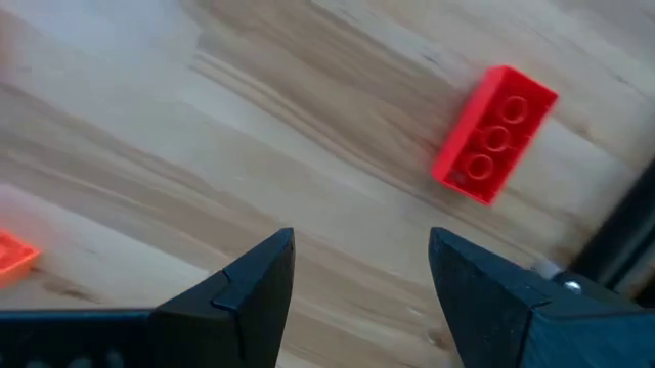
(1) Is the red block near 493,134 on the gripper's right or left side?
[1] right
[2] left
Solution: 1
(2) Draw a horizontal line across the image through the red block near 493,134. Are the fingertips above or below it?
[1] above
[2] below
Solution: 2
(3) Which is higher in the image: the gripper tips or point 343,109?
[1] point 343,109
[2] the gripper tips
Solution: 1
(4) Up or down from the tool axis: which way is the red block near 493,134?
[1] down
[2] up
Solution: 2
